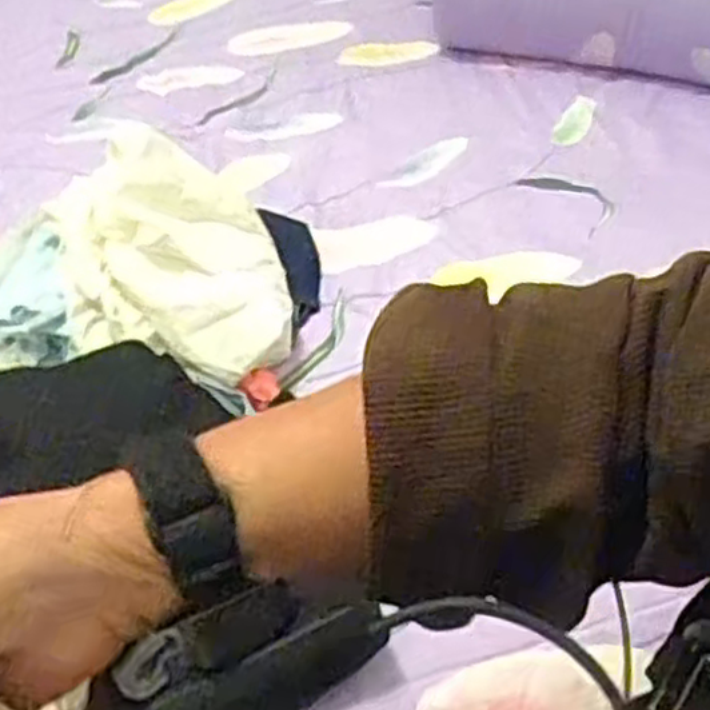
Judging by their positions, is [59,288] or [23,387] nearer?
[23,387]

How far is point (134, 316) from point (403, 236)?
0.402 m

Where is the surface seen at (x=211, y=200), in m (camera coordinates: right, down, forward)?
(-0.153, -0.166, 1.029)

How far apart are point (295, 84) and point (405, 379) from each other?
47.30 inches

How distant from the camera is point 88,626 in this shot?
0.315 m

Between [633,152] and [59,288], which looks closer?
[59,288]

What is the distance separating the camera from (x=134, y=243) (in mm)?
942

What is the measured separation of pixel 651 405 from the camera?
1.044ft

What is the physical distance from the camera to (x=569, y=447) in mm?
334

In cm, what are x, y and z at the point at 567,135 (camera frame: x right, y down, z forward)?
(31.5, -32.5, 137.1)

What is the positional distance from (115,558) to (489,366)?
0.469 feet

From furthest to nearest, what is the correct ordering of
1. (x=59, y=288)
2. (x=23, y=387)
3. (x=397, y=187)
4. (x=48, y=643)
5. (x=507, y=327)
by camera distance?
(x=397, y=187) → (x=59, y=288) → (x=23, y=387) → (x=507, y=327) → (x=48, y=643)

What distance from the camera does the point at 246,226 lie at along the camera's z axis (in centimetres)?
105.6

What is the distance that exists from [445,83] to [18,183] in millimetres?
645

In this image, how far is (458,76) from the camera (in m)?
1.462

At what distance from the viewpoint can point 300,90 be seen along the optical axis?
1.462 m

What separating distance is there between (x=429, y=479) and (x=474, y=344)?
0.173 ft

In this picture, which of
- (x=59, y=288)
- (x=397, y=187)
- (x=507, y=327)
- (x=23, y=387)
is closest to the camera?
(x=507, y=327)

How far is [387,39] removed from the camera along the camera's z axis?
1522mm

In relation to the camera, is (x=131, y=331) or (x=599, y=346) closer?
(x=599, y=346)

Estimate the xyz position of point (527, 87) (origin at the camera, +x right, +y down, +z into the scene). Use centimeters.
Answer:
(26.5, -41.1, 141.8)

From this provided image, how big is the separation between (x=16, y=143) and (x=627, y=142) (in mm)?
875

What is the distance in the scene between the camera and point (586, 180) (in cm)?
123.2
